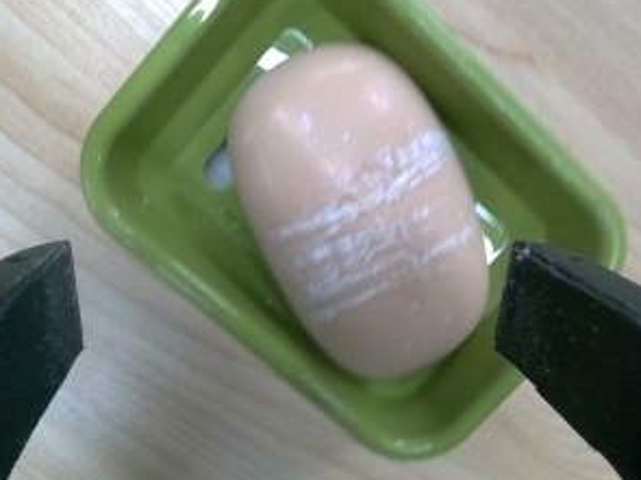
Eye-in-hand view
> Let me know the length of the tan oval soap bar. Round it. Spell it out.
Nine centimetres
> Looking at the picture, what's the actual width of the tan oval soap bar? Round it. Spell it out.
Five centimetres
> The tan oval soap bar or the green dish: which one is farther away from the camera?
The green dish
